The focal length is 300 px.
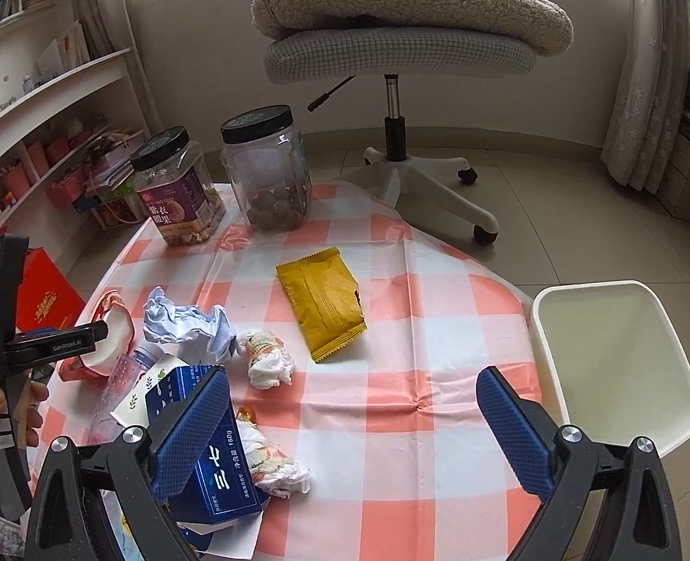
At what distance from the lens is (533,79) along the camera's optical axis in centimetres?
84.1

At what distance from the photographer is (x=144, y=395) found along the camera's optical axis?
197mm

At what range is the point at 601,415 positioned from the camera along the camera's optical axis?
0.300 meters

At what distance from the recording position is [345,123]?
44.68 inches

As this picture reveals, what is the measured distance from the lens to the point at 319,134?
116.7cm

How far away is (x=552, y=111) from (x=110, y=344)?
5.040 ft

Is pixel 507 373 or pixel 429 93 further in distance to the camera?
pixel 429 93

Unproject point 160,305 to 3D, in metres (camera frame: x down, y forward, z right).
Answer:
(0.022, 0.241, -0.169)

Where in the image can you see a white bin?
(616,364)

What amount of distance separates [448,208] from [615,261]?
0.546 meters

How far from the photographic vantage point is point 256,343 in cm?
25.5

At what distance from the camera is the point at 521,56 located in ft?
1.073

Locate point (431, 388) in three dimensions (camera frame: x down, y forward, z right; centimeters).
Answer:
(9.1, 23.8, 7.2)

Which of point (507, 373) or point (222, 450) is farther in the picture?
point (507, 373)

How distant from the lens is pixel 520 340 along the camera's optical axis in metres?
0.255

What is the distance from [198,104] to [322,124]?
22.18 inches

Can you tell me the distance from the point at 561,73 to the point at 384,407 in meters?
1.381

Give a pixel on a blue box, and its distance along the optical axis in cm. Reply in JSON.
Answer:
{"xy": [216, 463], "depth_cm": 15.3}

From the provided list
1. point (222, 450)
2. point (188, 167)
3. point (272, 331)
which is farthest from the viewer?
point (188, 167)

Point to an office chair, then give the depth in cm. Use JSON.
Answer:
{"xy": [399, 48], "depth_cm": 32.0}
